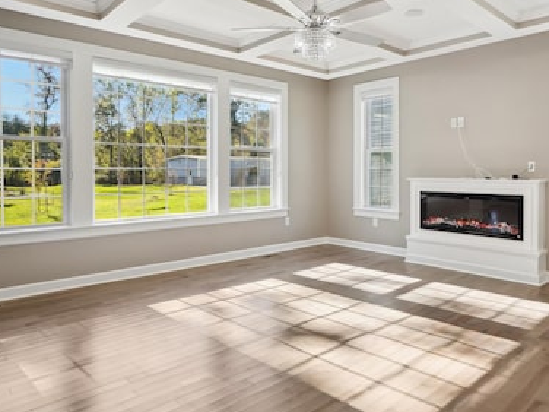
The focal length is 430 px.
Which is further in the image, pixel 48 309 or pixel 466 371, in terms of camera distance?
pixel 48 309

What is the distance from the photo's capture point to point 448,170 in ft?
17.8

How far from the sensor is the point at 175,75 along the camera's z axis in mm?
5370

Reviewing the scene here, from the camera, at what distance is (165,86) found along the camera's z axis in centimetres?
540

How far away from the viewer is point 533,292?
4.19 metres

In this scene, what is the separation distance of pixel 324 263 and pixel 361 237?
47.7 inches

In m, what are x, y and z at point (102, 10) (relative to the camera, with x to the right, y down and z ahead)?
(-1.66, -1.91, 4.25)

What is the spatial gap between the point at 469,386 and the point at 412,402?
16.0 inches

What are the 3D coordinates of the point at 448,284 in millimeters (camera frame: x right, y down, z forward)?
(1902, 840, 4583)

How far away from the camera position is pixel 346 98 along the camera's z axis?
21.9ft

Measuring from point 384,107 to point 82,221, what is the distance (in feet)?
14.1

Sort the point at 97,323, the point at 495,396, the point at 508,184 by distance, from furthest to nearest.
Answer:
the point at 508,184, the point at 97,323, the point at 495,396

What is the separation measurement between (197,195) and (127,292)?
1.64 meters

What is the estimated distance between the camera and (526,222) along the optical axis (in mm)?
4514

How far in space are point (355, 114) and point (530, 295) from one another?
3597 millimetres

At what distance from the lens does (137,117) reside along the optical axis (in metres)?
5.22

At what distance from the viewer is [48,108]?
4647 mm

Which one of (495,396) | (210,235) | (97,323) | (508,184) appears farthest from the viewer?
(210,235)

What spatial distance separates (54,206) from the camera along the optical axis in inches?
188

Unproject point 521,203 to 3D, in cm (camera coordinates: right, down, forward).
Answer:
(277, -3, 457)

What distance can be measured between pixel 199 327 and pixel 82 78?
2966mm

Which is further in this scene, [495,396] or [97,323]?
[97,323]

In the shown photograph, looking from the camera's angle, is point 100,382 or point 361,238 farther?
point 361,238
